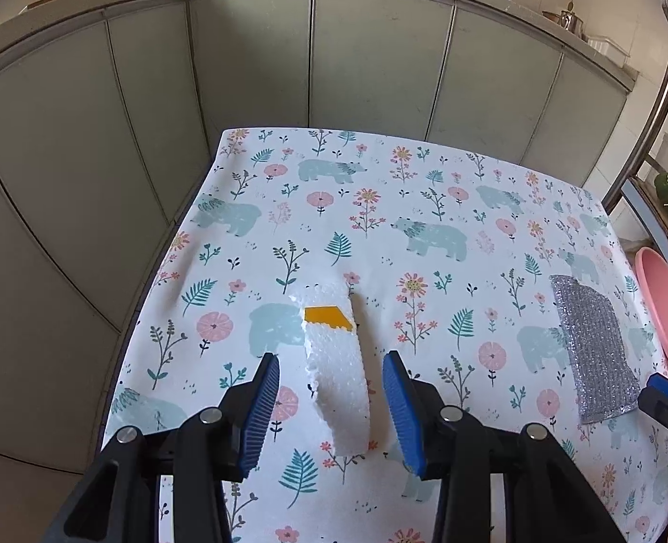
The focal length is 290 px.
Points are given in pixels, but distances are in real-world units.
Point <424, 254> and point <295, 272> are 4 inches apart.
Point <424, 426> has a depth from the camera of 3 inches.
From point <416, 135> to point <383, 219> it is 32 inches.
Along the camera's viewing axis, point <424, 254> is 8 inches out.
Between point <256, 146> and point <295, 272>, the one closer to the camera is point <295, 272>.
